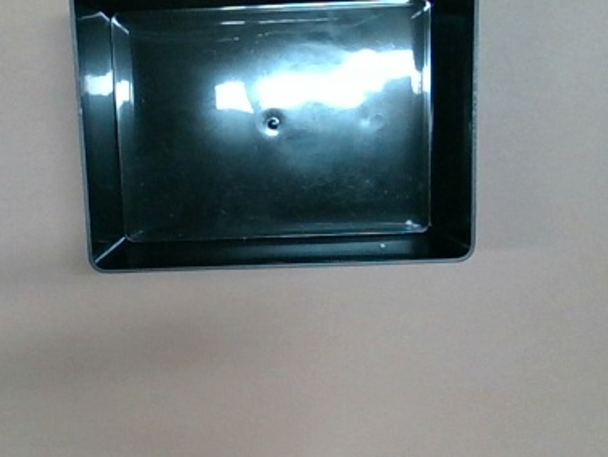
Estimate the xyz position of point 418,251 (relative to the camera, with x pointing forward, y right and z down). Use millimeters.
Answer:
(578, 102, 21)

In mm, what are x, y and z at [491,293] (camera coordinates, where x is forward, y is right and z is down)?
(642, 185, 65)

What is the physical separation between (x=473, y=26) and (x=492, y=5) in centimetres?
10.5

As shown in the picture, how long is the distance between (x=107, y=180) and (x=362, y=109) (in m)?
0.25

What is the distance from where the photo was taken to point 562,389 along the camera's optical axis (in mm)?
661

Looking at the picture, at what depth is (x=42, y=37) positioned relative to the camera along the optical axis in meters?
0.58

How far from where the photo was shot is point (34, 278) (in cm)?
60.9

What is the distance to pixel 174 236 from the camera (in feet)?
2.01

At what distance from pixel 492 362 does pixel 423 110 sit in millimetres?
263

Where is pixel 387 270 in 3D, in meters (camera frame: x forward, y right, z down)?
(0.632, 0.082, 0.042)

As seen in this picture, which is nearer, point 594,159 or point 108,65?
point 108,65

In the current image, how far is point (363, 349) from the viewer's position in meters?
0.64

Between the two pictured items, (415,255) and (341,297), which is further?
(341,297)

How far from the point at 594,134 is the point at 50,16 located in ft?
1.74

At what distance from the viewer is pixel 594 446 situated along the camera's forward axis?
2.203 feet

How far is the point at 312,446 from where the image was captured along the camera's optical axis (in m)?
0.65

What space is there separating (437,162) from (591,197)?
158 mm

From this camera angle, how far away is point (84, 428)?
2.079 ft

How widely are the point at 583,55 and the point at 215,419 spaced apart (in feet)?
1.66

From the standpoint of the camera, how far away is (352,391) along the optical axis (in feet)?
2.12

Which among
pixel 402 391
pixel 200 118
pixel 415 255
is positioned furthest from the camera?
pixel 402 391

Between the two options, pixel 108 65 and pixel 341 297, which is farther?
pixel 341 297

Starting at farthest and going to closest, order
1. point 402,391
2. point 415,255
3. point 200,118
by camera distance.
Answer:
point 402,391 > point 200,118 > point 415,255
